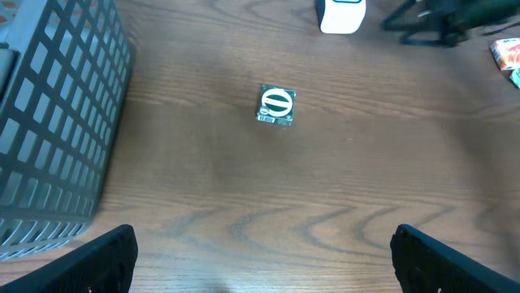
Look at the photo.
Input: Forward gap along the approach axis between gripper tips and the teal packet at (275, 112), in cm?
Output: The teal packet at (275, 112) is 38.3 centimetres ahead.
Input: Please say whether the teal packet at (275, 112) lies to the right of the robot's hand.
Output: Yep
